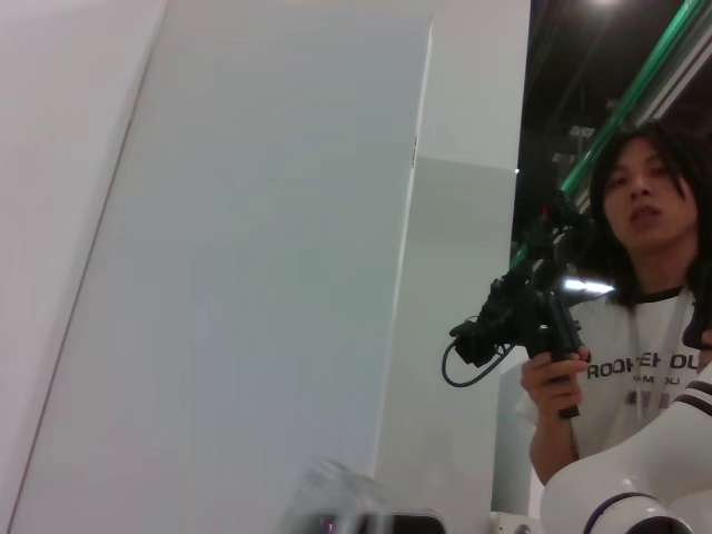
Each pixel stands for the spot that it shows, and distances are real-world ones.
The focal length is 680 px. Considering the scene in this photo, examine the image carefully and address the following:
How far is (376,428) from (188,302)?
0.276 meters

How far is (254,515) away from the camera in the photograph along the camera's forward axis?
30.01 inches

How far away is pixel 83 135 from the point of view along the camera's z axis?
79.4cm

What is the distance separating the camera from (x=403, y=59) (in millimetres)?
977

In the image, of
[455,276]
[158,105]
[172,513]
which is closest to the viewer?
[172,513]

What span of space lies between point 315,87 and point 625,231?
1.718ft

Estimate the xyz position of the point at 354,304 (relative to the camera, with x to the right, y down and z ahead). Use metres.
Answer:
(0.007, 0.043, 0.852)

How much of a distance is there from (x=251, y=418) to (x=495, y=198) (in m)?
1.584

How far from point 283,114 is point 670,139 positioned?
574mm

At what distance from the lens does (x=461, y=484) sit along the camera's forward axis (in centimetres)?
191.8

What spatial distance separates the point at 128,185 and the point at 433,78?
1.666 meters

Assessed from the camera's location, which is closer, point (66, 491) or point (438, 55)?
point (66, 491)

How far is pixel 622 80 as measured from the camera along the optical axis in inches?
170.95

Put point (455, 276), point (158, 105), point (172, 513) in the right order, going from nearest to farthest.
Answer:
point (172, 513)
point (158, 105)
point (455, 276)

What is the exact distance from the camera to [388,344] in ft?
2.756

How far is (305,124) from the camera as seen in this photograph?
0.927m

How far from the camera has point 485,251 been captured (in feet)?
7.041

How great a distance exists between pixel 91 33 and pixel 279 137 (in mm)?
258

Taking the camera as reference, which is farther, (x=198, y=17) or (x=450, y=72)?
(x=450, y=72)

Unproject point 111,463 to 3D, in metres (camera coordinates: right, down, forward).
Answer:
(-0.266, 0.218, 0.770)

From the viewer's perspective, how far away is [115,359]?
80.7 cm

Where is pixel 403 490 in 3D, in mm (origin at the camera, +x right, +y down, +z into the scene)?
(153, 617, 1906)

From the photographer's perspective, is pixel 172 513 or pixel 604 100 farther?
pixel 604 100
